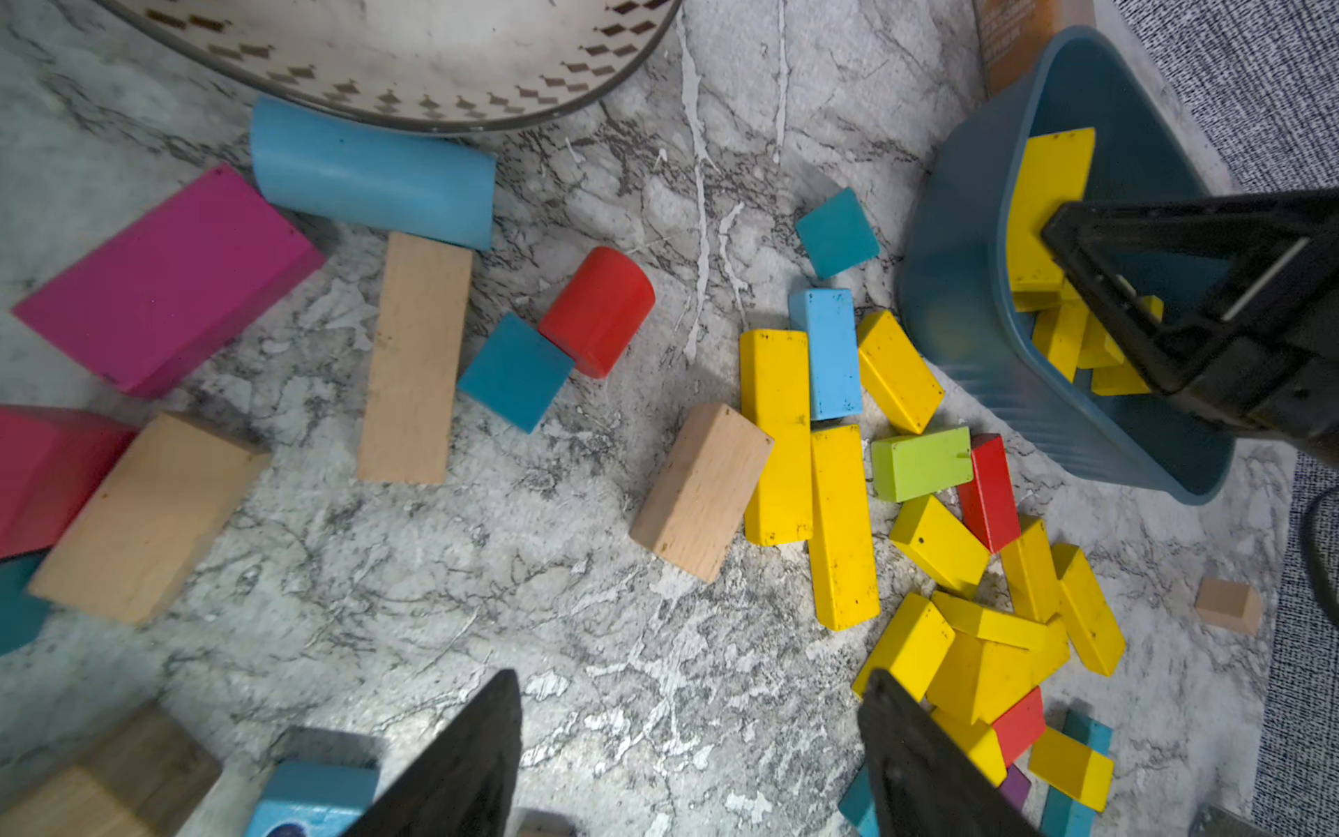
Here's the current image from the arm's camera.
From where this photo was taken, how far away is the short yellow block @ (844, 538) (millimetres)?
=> 220 millimetres
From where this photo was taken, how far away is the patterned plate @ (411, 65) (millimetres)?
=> 152 millimetres
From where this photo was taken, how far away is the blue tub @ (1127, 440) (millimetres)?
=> 230 millimetres
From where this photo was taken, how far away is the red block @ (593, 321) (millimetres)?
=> 160 millimetres
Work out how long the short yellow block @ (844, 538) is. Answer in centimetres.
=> 8.8 centimetres
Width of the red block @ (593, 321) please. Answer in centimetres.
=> 2.7 centimetres
